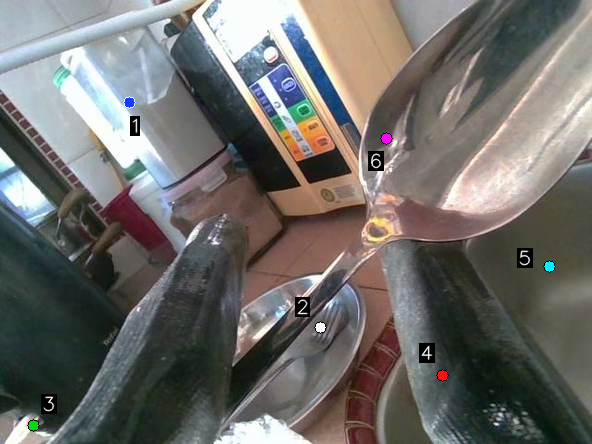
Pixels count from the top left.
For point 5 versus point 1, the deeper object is point 1.
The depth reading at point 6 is 4.7 inches.
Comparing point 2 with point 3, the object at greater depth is point 3.
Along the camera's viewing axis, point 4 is 2.5 inches out.
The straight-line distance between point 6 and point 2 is 8.6 inches.
